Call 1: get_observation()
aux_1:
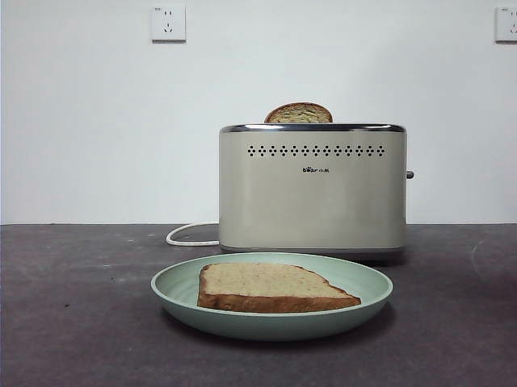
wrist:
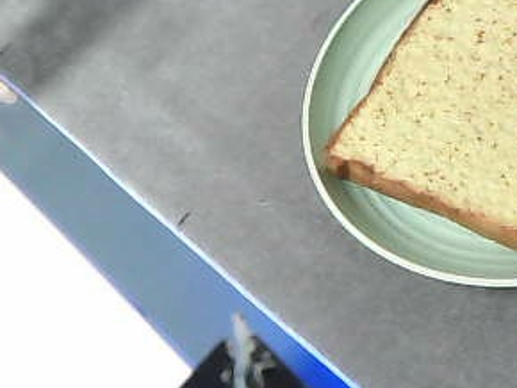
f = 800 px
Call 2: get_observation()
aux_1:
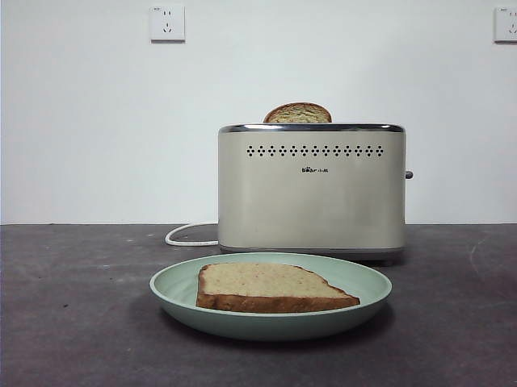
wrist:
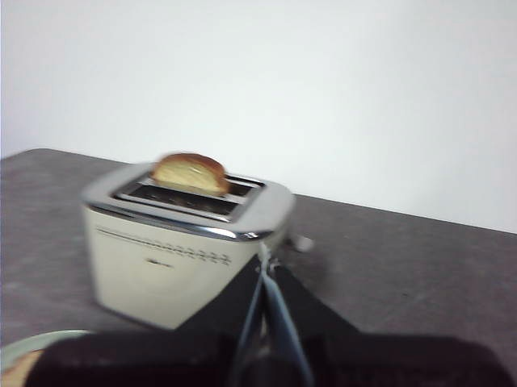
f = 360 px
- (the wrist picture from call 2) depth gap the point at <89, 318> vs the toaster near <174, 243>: 3.7 inches
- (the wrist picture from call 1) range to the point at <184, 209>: 17.6 inches
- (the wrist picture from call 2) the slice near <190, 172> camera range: 18.0 inches
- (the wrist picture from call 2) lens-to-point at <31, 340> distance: 17.7 inches
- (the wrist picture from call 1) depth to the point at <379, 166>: 15.0 inches
